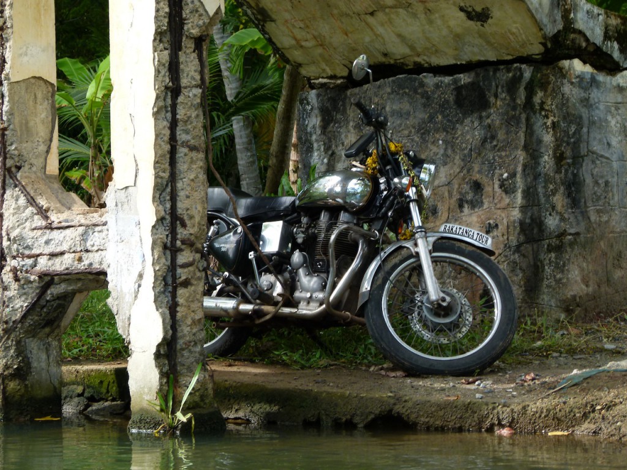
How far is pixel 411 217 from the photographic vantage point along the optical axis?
10797 millimetres

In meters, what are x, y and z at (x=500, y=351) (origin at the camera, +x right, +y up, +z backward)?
(1.04, -0.65, -10.29)

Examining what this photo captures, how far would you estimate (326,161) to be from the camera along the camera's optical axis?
14.4m

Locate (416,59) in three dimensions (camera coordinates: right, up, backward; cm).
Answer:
(73, 125, -1314)

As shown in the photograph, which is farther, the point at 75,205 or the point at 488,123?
the point at 488,123

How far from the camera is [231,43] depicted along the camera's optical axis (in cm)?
1744

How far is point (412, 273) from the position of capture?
438 inches

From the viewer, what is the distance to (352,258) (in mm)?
11273

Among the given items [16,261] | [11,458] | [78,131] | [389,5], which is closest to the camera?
[11,458]

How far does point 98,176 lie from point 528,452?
11.6 m

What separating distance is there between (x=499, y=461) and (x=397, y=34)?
5645 mm

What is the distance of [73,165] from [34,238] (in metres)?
16.4

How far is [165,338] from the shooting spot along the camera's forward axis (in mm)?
9109

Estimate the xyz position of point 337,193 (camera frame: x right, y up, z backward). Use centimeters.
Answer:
(14, 25, -1103)

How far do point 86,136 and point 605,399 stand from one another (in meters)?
17.6

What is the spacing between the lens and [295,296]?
37.1ft

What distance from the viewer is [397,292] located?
11.1 meters

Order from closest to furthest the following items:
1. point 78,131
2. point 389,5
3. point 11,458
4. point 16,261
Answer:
point 11,458 → point 16,261 → point 389,5 → point 78,131

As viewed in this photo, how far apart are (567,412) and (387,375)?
2.14m

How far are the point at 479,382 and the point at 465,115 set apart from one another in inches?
133

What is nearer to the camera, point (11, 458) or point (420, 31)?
point (11, 458)

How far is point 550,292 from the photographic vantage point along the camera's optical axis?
41.1 ft

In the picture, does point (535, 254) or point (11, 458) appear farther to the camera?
point (535, 254)
